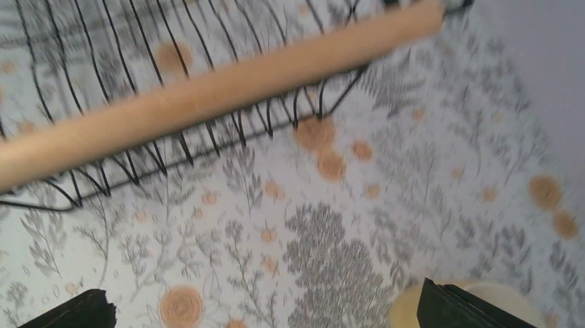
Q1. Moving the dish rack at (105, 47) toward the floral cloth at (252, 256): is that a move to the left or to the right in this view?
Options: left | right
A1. right

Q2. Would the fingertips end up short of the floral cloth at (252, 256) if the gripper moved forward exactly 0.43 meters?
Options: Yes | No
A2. No

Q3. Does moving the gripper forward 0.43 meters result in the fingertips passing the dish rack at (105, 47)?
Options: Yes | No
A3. Yes

